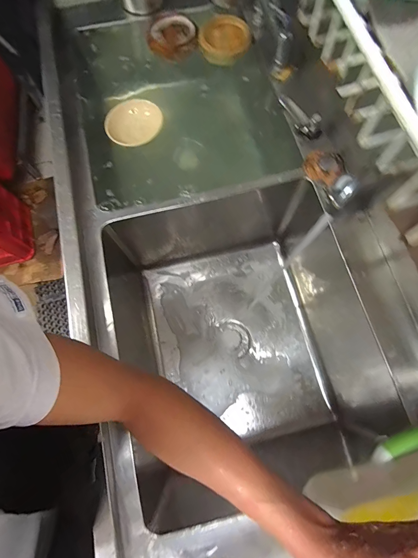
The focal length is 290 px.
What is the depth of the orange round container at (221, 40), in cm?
88.0
